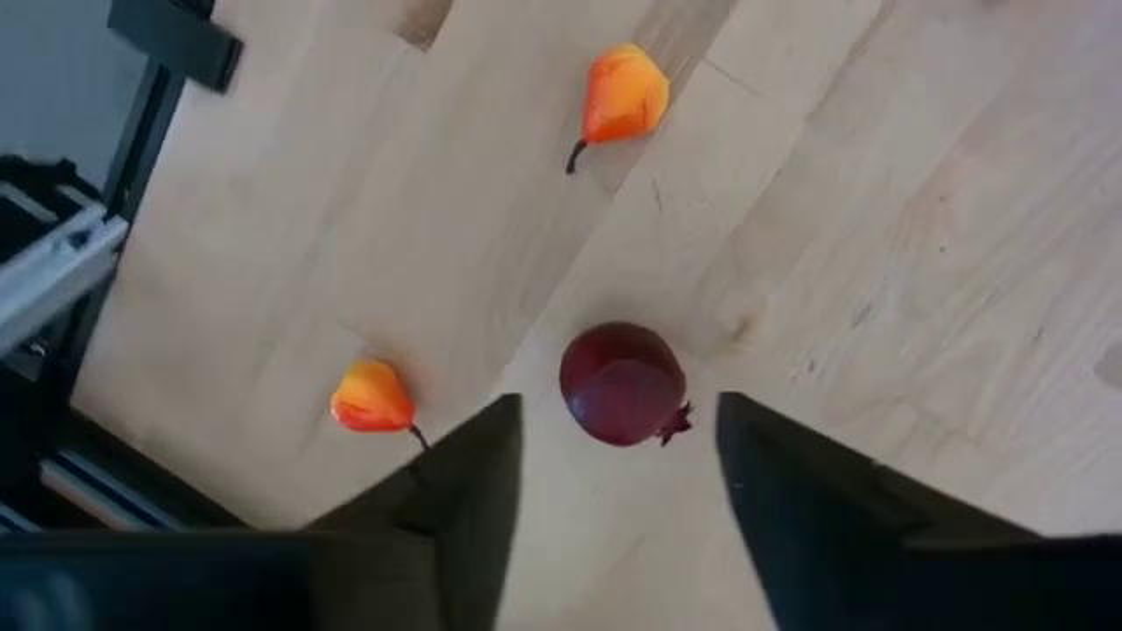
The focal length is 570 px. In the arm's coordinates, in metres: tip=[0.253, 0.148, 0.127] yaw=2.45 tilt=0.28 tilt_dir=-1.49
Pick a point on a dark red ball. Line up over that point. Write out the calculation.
Dark red ball: at (624, 381)
Where the gripper would land: (650, 313)
Gap right in the picture ~ -0.007 m
Gap up in the picture ~ -0.020 m
Picture right, in the arm's axes = (cos(yaw), sin(yaw)) = (cos(2.45), sin(2.45)) = (-0.770, 0.638)
Picture up, in the arm's axes = (-sin(yaw), cos(yaw)) = (-0.638, -0.770)
Move = gap right * picture right + gap up * picture up = -0.007 * (-0.770, 0.638) + (-0.020) * (-0.638, -0.770) = (0.018, 0.011) m
New position = tip + move = (0.253, 0.148) + (0.018, 0.011) = (0.271, 0.159) m
Length of the move = sqrt(0.018**2 + 0.011**2) = 0.021 m
Lined up before the move (within 0.02 m)? 0.021 >= 0.02, so no
